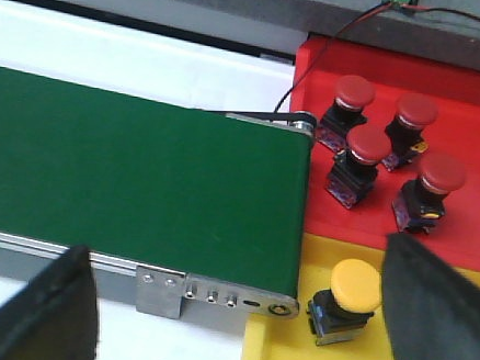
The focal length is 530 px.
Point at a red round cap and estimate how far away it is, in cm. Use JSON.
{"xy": [442, 172], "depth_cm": 44.4}
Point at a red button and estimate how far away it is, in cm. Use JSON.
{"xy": [354, 90], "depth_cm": 49.0}
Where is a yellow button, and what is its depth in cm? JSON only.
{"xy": [354, 285], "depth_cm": 36.5}
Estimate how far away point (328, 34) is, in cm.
56.5
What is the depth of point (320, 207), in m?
0.496
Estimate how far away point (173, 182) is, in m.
0.412
